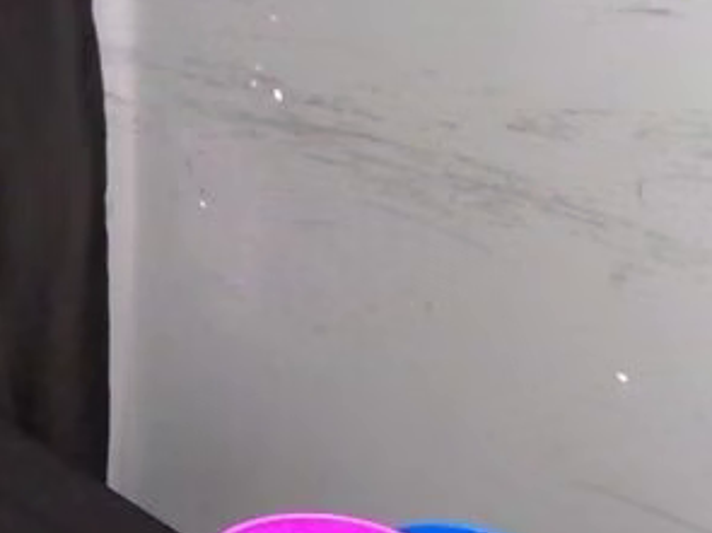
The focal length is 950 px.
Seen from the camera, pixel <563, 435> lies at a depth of 705 mm.
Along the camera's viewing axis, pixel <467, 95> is 686 mm out.
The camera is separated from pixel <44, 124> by 849 mm.
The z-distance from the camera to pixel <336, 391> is 833 mm.
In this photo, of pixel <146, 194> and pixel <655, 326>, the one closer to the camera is pixel <655, 326>.
